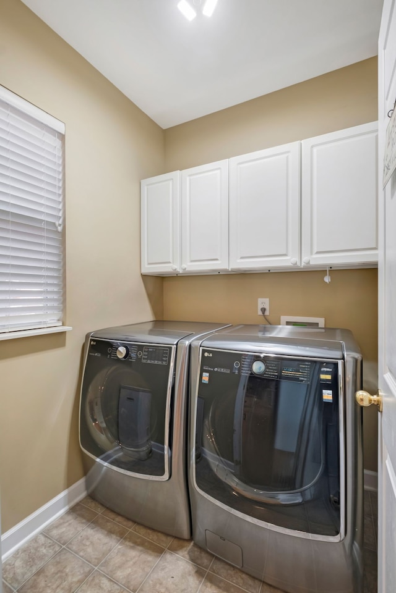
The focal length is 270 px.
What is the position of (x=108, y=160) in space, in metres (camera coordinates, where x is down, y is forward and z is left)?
(-0.96, 1.92, 0.63)

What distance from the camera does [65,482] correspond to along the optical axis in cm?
161

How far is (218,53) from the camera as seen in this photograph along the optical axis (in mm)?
1696

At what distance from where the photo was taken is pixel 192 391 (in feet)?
4.41

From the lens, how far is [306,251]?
1.65m

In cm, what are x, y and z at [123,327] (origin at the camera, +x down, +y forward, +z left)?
(21, 183, 50)

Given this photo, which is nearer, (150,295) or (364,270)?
(364,270)

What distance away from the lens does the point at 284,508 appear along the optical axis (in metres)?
1.09

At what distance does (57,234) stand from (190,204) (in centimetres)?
93

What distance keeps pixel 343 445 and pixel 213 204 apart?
5.18ft

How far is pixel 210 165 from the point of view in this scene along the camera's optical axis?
1.92 metres

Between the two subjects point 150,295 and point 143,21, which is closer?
point 143,21

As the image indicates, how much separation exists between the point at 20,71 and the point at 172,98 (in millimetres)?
1069

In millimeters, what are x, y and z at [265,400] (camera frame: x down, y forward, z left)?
(440, 1142, -286)

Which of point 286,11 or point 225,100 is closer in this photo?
point 286,11

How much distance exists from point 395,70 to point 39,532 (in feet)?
7.82

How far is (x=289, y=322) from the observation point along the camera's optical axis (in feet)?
6.43

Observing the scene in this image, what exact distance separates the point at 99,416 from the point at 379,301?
1518 millimetres

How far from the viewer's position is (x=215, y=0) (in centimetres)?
133

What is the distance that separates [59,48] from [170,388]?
2.04 metres

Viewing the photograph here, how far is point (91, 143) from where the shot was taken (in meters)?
1.79
